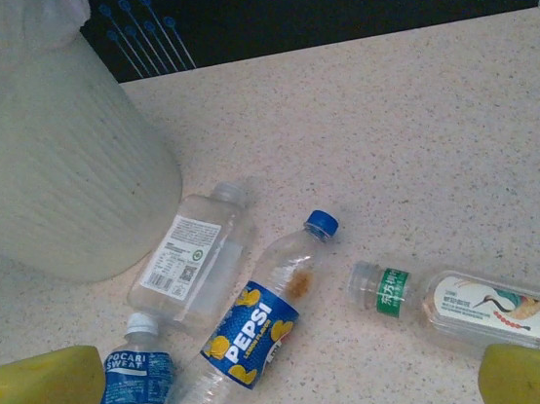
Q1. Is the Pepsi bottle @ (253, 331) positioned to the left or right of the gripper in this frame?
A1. left

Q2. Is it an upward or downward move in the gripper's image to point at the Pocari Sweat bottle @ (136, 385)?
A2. down

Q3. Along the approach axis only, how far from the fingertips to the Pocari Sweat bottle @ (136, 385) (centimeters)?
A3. 16.4 centimetres

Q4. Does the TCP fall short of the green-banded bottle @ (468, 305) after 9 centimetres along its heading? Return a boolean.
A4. true

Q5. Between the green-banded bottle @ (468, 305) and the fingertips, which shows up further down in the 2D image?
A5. the fingertips

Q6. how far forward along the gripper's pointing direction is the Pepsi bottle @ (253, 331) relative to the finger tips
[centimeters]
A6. 17.8 centimetres

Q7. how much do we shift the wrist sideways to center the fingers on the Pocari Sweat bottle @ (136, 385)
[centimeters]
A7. left: 13.0 centimetres

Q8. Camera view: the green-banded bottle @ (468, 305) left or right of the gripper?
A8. right

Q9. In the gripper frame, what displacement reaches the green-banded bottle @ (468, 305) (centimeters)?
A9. right: 13.1 centimetres, down: 10.3 centimetres, forward: 15.3 centimetres

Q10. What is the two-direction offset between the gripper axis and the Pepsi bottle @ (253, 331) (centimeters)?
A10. left: 2.8 centimetres, down: 15.1 centimetres

